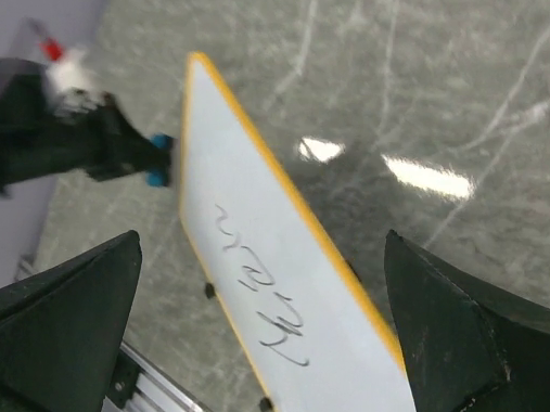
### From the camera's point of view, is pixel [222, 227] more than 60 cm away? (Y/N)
N

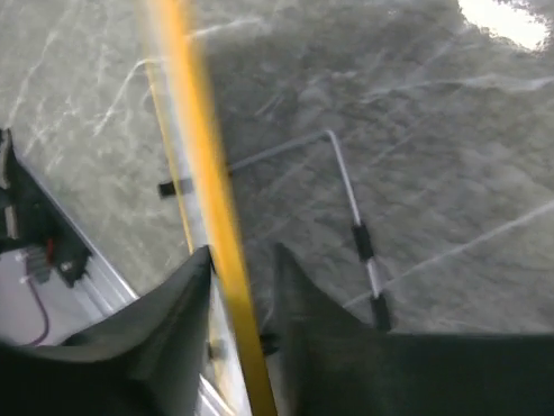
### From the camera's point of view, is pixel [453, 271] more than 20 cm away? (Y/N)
Y

